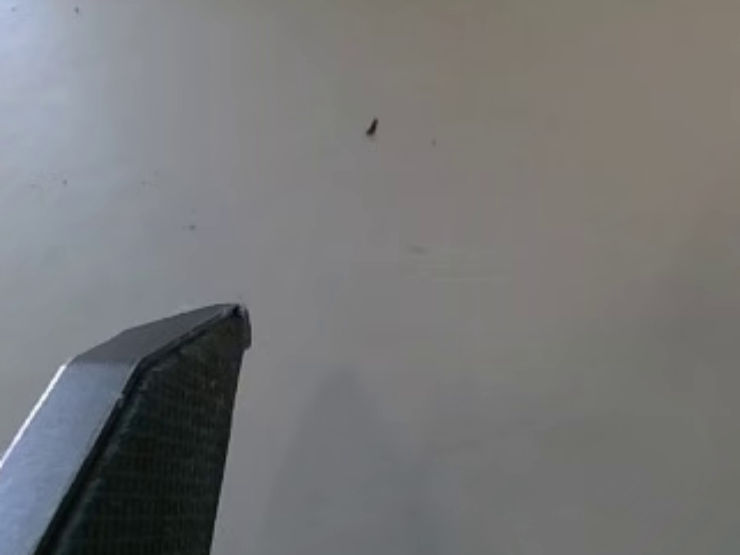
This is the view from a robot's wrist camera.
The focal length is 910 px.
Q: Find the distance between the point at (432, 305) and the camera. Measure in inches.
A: 4.9
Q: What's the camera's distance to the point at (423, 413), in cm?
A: 11.6
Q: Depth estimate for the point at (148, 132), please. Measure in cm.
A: 14.6
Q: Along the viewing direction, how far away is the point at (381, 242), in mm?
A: 131
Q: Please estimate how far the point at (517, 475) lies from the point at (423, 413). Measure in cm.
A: 1.4
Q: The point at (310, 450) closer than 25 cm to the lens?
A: Yes.
